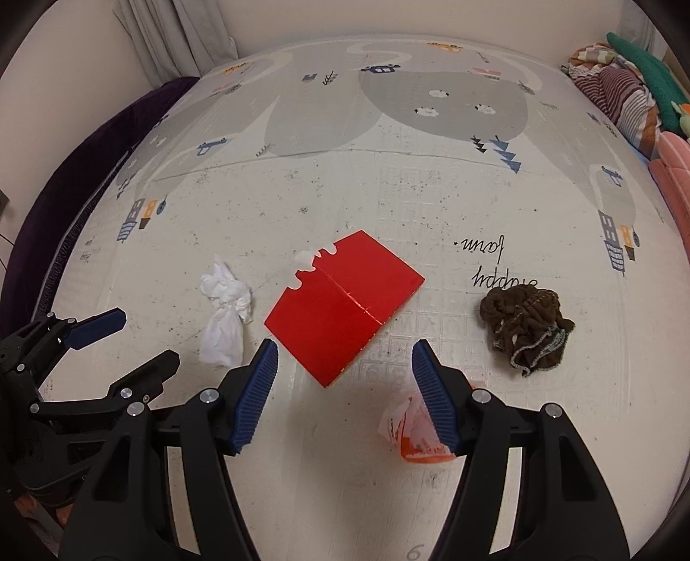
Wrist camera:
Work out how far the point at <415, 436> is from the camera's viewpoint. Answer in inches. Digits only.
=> 6.4
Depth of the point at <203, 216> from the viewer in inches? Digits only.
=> 13.7
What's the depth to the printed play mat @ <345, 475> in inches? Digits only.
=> 7.7
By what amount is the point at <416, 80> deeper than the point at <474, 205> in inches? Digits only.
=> 7.0
